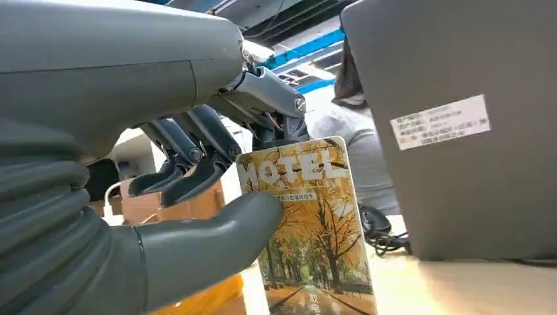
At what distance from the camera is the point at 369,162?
0.657 metres

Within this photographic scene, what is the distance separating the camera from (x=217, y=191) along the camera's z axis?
228mm

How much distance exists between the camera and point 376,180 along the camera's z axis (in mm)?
669
